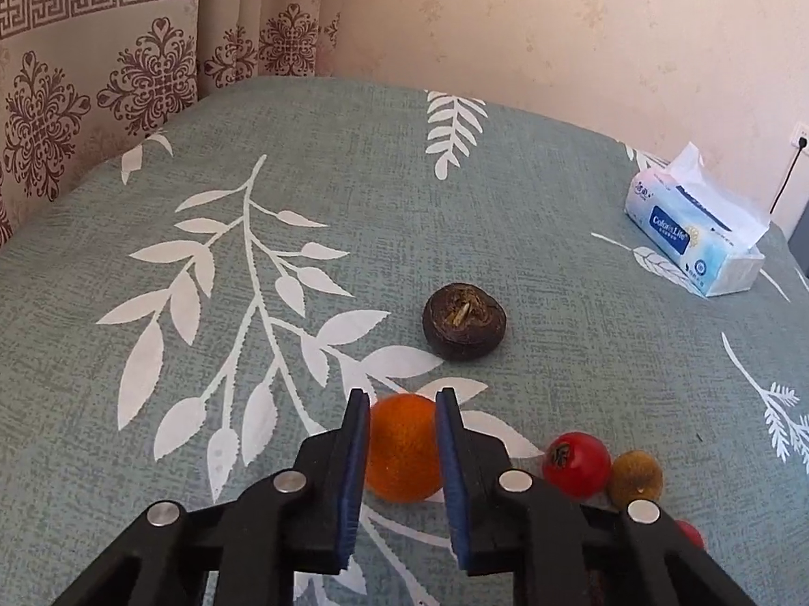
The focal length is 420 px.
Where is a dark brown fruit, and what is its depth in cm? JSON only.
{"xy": [461, 319], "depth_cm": 18.9}
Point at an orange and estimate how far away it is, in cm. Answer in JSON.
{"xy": [404, 464], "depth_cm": 12.7}
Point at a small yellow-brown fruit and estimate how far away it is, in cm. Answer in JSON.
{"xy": [635, 473], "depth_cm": 14.0}
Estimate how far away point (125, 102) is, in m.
0.33
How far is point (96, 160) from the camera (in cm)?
34.1
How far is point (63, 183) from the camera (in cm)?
30.6
